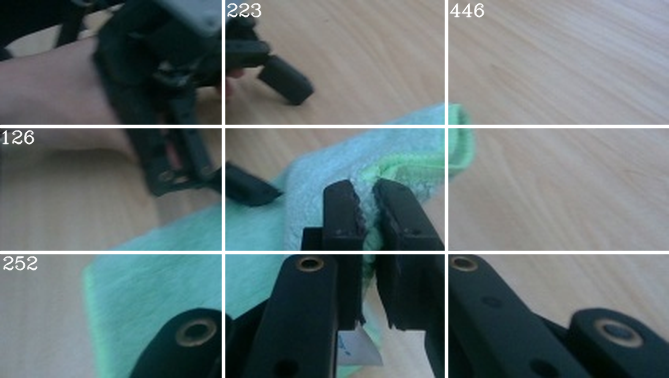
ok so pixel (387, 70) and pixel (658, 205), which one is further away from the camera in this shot Pixel (387, 70).
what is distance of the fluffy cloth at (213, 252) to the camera 21.1 cm.
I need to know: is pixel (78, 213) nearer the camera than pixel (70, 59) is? No.
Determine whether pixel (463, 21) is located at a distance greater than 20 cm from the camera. Yes.
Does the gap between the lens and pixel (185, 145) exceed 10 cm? Yes.
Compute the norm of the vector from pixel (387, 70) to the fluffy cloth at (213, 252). 20.2 cm.
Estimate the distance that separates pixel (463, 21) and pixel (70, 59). 31.1 cm.
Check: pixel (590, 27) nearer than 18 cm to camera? No.
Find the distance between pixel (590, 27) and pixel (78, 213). 44.2 cm.
